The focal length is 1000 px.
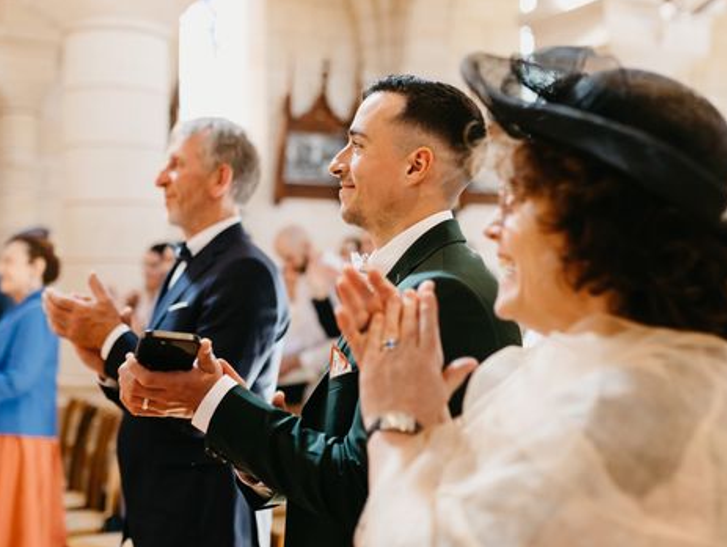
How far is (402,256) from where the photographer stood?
1.87m

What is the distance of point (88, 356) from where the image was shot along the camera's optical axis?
2.50 metres

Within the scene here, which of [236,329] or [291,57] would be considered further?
[291,57]

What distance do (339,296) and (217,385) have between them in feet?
1.56

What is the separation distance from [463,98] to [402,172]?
0.21 metres

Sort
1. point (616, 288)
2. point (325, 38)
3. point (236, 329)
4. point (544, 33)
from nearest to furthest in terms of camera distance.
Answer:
point (616, 288)
point (236, 329)
point (544, 33)
point (325, 38)

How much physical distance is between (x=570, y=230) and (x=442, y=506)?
0.34 m

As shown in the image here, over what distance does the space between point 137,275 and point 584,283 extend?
398cm

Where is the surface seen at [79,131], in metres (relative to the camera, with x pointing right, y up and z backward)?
(-1.36, 0.68, -4.74)

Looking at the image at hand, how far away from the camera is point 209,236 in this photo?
269 centimetres

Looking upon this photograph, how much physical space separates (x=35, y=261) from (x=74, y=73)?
1061 mm

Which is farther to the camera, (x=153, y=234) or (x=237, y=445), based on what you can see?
(x=153, y=234)

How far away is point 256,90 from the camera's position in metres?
10.0

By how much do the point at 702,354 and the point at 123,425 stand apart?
191 cm

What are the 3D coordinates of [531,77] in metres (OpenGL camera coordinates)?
(0.21, 0.24, -1.23)

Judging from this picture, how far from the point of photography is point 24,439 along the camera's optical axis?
401cm

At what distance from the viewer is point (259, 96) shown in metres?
10.0

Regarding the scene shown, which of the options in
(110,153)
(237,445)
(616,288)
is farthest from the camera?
(110,153)

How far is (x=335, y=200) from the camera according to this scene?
33.9 ft

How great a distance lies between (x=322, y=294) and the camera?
5.48 metres

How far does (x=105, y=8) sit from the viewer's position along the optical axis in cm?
469

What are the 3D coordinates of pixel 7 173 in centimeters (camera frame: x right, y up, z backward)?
(-312, 87, -870)
